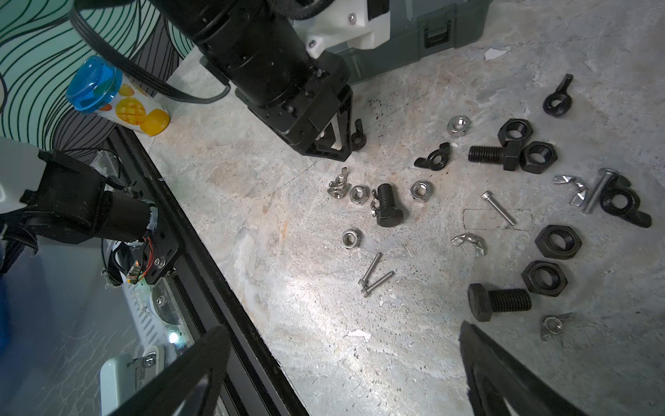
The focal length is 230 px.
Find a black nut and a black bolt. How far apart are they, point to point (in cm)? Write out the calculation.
Black nut: pixel (552, 252), depth ≈ 18.4 cm
Black bolt: pixel (506, 299), depth ≈ 18.4 cm
Gap in the image plane ≈ 5.0 cm
Depth gap = 18.4 − 18.4 = 0.0 cm
Total distance = √(gap in the image plane² + depth gap²) = √(5.0² + 0.0²) = 5.0 cm
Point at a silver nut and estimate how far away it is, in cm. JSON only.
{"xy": [460, 123], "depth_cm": 25.0}
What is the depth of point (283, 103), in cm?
17.6
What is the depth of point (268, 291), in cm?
27.8
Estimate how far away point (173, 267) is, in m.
0.349
